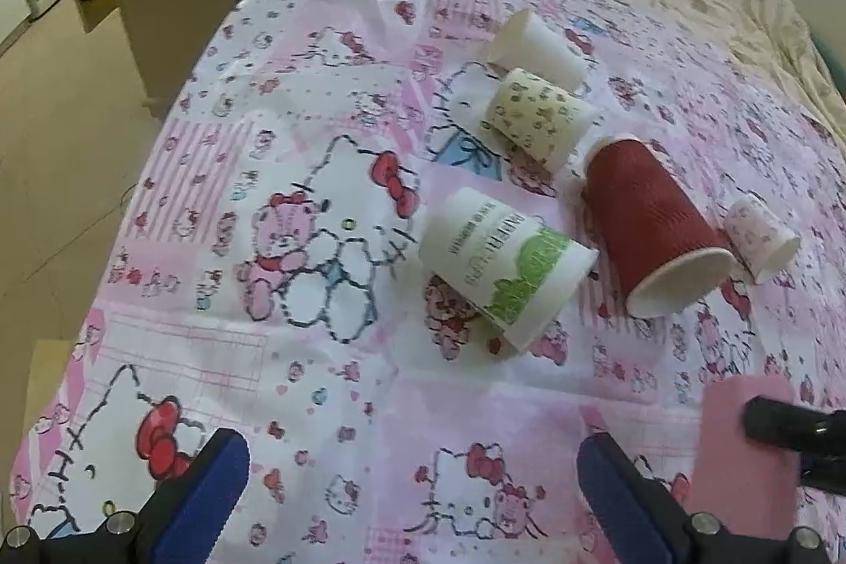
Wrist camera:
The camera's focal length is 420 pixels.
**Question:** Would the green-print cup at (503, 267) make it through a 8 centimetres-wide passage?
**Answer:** Yes.

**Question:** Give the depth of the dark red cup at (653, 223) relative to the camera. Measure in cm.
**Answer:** I'd estimate 23.1 centimetres.

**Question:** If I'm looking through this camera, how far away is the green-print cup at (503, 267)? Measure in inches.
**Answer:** I'd estimate 7.9 inches.

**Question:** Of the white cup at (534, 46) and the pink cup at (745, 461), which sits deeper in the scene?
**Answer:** The white cup is the farther one.

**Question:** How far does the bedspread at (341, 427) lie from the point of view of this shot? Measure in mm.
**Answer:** Depth: 196 millimetres.

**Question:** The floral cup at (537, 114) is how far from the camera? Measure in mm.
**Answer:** The depth is 262 millimetres.

